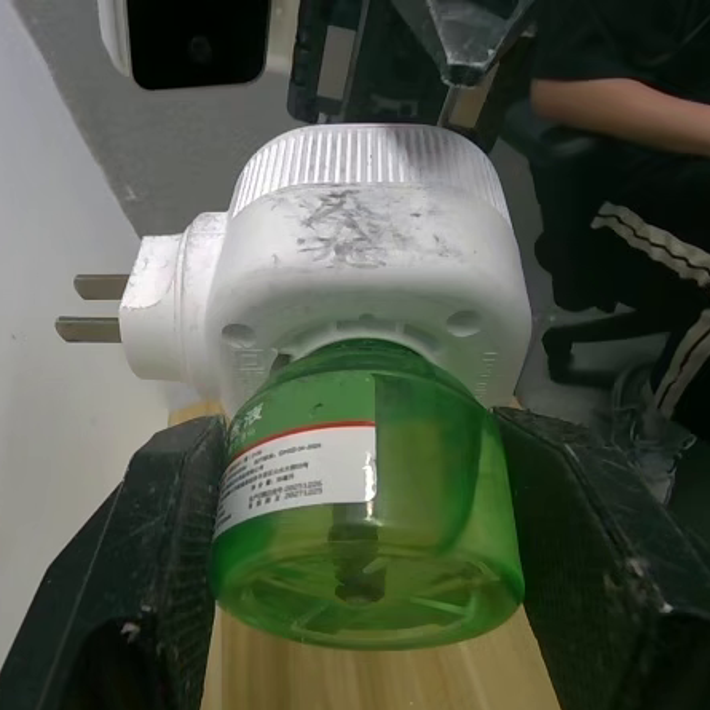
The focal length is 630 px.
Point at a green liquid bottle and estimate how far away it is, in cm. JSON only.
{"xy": [366, 535], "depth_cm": 6.7}
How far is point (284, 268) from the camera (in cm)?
8.6
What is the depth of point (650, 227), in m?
0.875
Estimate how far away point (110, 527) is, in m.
0.068
